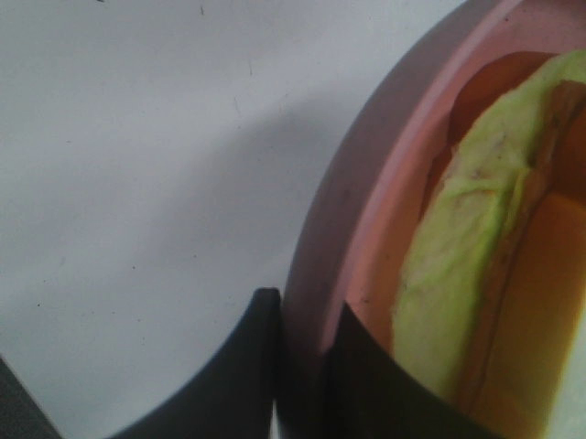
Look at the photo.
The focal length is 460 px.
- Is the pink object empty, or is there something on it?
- It is not empty, as there are items on it.
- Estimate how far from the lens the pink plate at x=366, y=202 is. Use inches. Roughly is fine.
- 3 in
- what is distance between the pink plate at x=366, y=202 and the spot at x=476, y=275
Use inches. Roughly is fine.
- 2 in
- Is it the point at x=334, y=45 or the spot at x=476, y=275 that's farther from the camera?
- the point at x=334, y=45
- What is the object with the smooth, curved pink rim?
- It appears to be a plate or a similar shallow dish.
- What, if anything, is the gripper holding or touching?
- The gripper's dark fingers appear to be at the rim of the pink object.
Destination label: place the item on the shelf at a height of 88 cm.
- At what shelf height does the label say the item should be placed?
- 88 cm
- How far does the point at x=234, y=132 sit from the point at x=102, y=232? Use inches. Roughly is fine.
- 4 in
